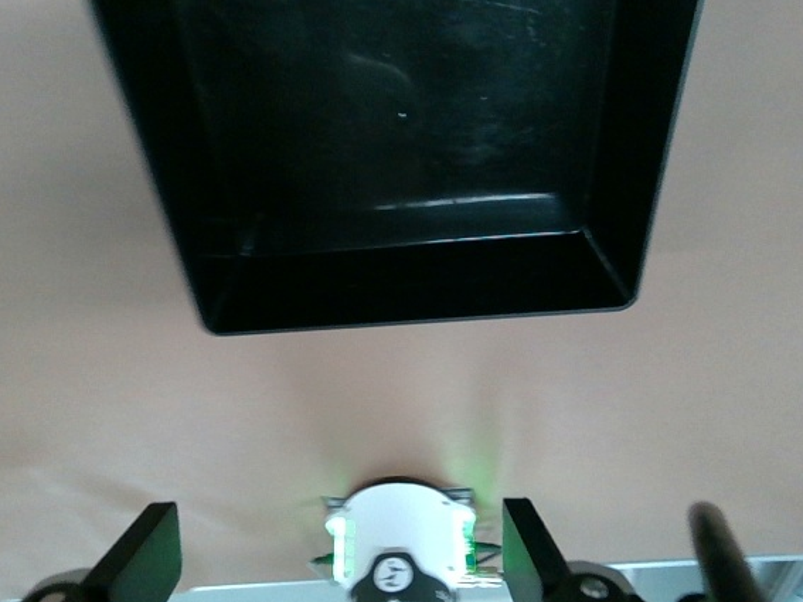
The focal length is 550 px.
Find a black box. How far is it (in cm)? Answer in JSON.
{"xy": [402, 285], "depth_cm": 43.8}
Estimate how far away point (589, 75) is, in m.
0.393
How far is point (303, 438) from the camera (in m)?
0.634
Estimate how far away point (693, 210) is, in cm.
45.2
